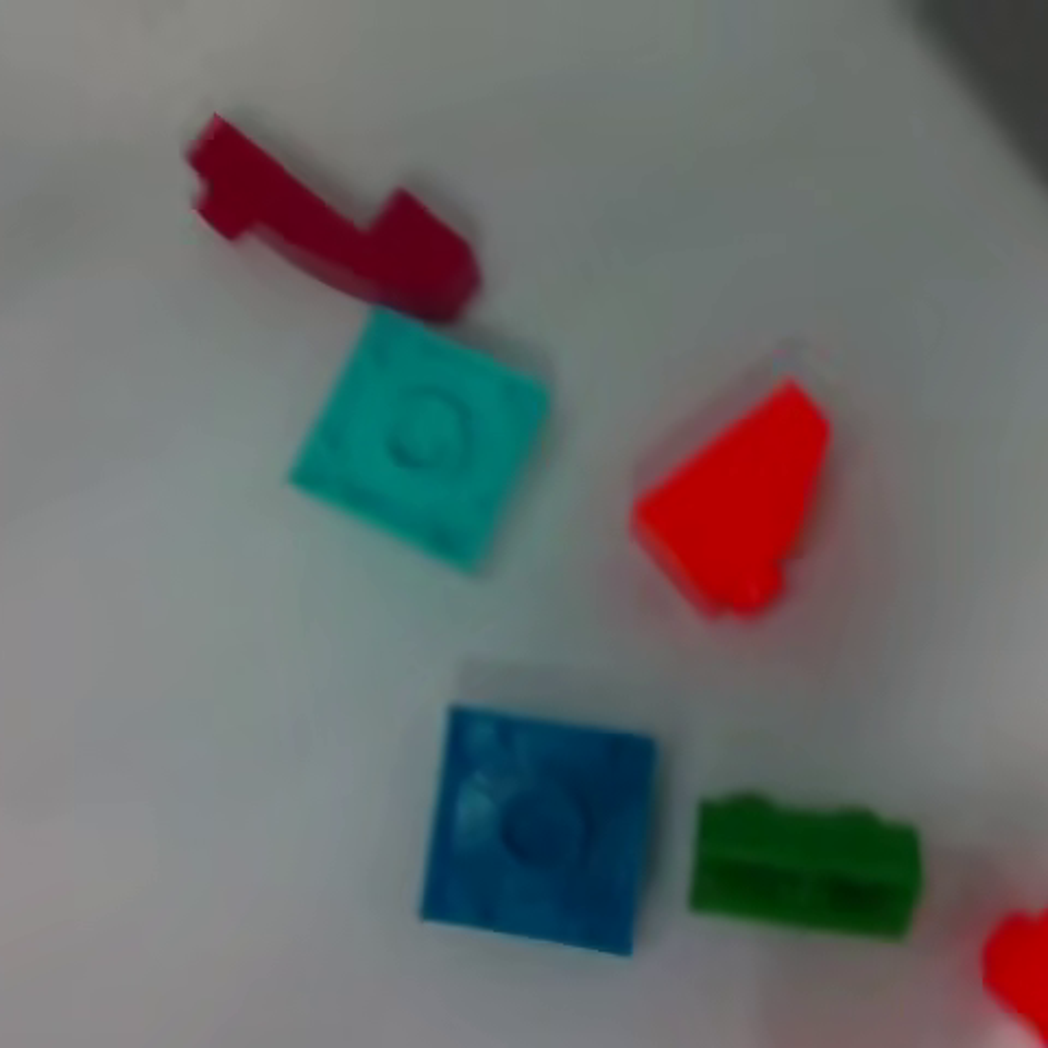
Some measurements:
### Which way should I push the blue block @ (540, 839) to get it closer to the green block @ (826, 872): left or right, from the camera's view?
right

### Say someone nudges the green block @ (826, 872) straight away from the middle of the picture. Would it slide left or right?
right

